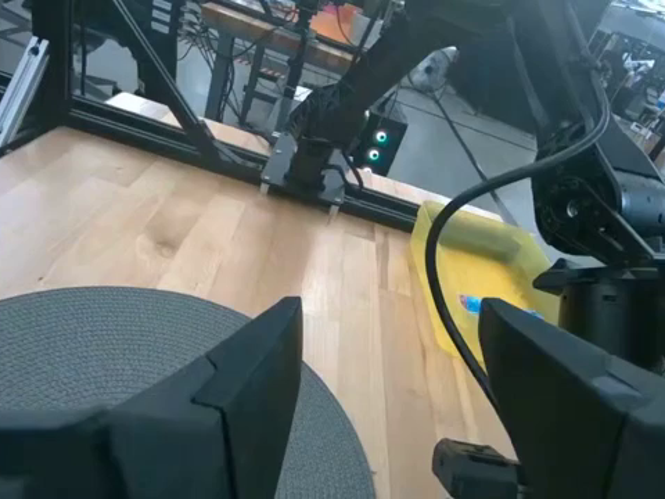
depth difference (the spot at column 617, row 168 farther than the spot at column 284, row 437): 177 millimetres
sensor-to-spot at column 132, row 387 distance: 348 millimetres
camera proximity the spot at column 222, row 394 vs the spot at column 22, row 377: the spot at column 222, row 394
